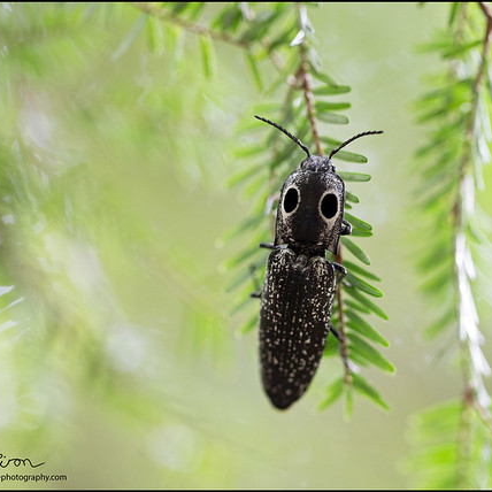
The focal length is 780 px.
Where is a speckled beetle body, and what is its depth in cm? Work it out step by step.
Pixel: (300, 275)
Edge pixels: (282, 408), (318, 155)
Size in pixels = sqrt((318 - 282)**2 + (408 - 155)**2) = 256 px
Real size ~ 3.6 cm
Depth = focal length * real size / size in pixels = 780 * 3.6 / 256 = 11.0 cm
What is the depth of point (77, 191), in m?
0.143
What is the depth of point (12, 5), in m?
0.133
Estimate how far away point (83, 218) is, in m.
0.144
